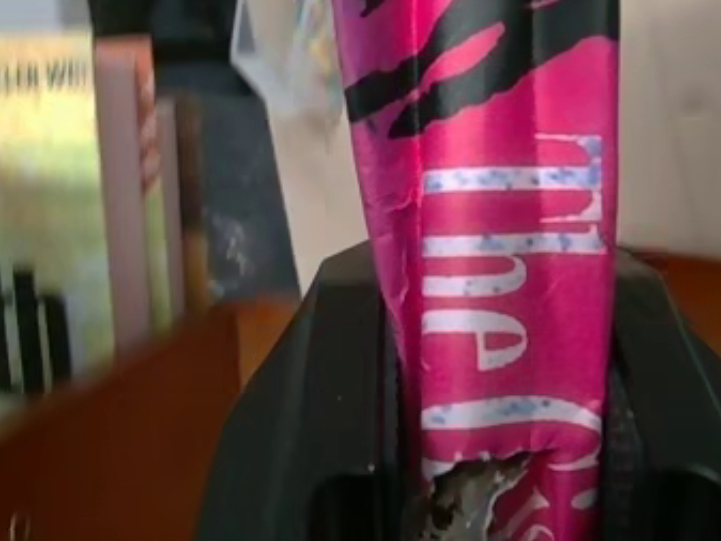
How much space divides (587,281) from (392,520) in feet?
0.074

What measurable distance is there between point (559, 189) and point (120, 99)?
0.202 m

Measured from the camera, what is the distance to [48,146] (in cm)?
23.0

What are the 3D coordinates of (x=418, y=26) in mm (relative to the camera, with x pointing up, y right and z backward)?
(18, 4, -62)

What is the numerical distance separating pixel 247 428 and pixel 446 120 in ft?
0.089

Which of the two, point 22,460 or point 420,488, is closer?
point 420,488

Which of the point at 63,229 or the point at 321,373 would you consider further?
the point at 63,229

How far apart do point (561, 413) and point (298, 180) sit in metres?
0.546

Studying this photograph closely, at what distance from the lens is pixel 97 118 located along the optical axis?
229mm

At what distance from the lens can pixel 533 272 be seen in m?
0.062

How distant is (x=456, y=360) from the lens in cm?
6.4

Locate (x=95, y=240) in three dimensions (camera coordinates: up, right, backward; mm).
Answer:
(8, -73, -234)

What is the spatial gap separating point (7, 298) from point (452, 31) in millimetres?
210

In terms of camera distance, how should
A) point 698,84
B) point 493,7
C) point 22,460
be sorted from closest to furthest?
point 493,7 → point 22,460 → point 698,84

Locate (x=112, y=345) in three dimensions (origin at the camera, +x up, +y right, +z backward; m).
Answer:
(-0.021, -0.069, -0.240)

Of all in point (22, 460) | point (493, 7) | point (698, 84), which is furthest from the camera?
point (698, 84)

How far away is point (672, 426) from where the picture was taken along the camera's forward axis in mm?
61

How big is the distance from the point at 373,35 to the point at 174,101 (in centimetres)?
22.4

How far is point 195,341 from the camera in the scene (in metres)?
0.267

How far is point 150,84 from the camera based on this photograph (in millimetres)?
257

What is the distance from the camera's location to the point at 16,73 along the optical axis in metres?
0.228

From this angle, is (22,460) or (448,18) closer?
(448,18)

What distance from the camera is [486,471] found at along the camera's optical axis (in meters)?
0.066
